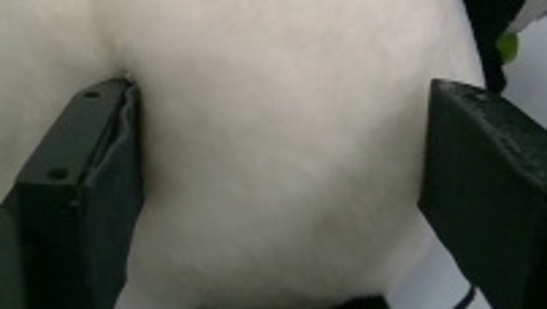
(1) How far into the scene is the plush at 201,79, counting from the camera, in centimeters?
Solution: 10.7
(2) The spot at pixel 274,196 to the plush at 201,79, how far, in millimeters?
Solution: 26
